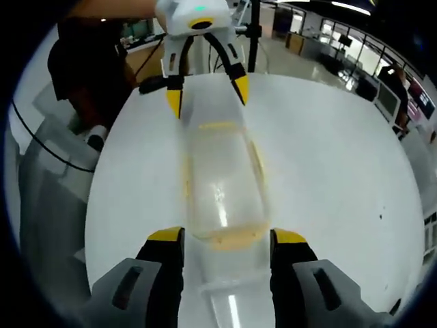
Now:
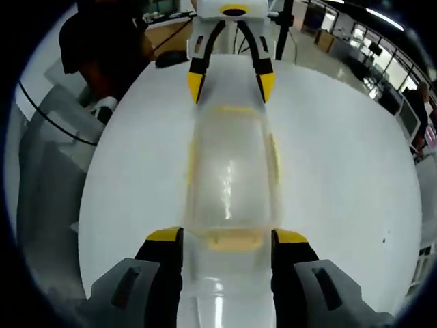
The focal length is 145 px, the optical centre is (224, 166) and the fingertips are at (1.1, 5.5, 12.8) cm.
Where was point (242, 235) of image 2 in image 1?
[240, 233]
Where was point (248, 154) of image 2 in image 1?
[235, 163]
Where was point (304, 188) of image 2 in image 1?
[290, 186]
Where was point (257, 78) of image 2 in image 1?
[233, 84]
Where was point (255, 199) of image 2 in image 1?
[247, 200]
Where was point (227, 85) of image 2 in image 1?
[207, 103]
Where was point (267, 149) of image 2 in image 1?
[251, 155]
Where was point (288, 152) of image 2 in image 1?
[271, 157]
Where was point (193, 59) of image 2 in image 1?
[169, 76]
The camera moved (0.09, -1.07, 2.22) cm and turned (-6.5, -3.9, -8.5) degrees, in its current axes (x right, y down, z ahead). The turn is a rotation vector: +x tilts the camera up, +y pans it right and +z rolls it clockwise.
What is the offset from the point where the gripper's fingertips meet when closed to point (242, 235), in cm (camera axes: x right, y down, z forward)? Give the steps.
Same point in image 1: (240, 233)
Lens distortion: small
With the camera's turn undone = (240, 233) rotated by (6.5, 3.9, 8.5) degrees = (241, 217)
Shift in y = 217 - 235 = -18 px
Pixels from centre = 217 - 166 = 51 px
Depth = (focal length · move down - pixels from centre · move ahead) / shift = (145 · (-1.07) - 51 · 2.22) / (-18) = (-155.15 - 113.22) / (-18) = -268.37 / (-18) = 14.9 cm
Right of the camera ≈ 1.9 cm
Down from the camera ≈ 7.7 cm
From the fingertips = (right, down, depth) - fingertips = (1.9, 7.7, 14.9) - (1.1, 5.5, 12.8) = (0.8, 2.2, 2.1) cm
Between the fingers? no
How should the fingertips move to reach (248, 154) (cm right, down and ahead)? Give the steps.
Same point in image 1: (235, 163)
Lens distortion: small
With the camera's turn undone = (235, 163) rotated by (6.5, 3.9, 8.5) degrees = (247, 149)
Shift in y = 149 - 154 = -5 px, too small to triangulate
Depth ≈ 19.0 cm
Right of the camera = (x - centre x) · depth / focal length = (248 - 224) · 19.0 / 145 = 3.1 cm
Down from the camera = (y - centre y) · depth / focal length = (154 - 166) · 19.0 / 145 = -1.6 cm
From the fingertips = (right, down, depth) - fingertips = (3.1, -1.6, 19.0) - (1.1, 5.5, 12.8) = (2.0, -7.1, 6.2) cm
Between the fingers? no
